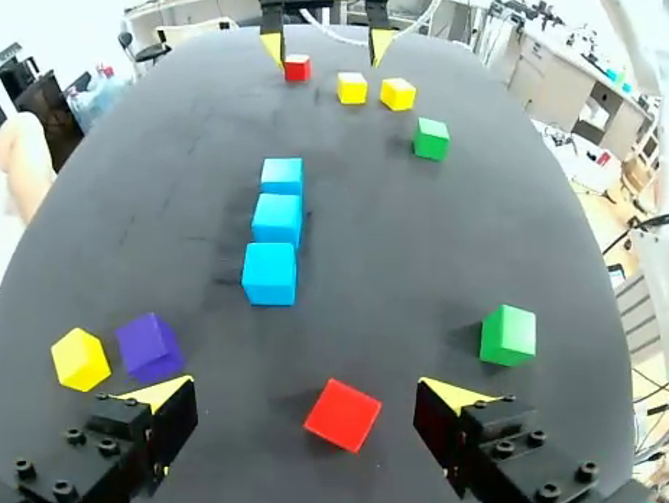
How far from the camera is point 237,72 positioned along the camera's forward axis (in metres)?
0.402

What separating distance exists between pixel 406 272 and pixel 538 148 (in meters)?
0.316

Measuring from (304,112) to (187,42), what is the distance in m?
0.497

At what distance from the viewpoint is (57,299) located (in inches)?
7.18

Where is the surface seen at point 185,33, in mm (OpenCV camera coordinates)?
(-701, -1114, 1100)

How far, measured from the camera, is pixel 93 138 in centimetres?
31.7

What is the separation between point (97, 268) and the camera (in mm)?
204

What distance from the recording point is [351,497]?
0.133 meters

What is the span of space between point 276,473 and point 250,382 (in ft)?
0.196

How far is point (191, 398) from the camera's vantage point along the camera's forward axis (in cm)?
9.0

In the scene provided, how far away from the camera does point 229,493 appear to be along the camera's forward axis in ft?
0.419

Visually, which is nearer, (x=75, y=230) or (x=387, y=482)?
(x=387, y=482)

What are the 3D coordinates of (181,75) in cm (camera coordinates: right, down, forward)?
(-25.2, -30.9, 41.1)

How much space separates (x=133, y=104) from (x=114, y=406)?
48.5 cm

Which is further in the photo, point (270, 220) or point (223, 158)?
point (223, 158)

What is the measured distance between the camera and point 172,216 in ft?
0.781

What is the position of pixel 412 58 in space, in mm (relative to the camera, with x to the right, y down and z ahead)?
(152, -358, 470)

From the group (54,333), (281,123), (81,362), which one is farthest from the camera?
(281,123)

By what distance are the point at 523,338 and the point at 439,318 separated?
62mm

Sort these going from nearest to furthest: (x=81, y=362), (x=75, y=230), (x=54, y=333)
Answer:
1. (x=81, y=362)
2. (x=54, y=333)
3. (x=75, y=230)

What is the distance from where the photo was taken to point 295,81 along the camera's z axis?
1.252 feet

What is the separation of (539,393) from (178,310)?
0.273 m

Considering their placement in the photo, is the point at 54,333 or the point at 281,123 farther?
the point at 281,123
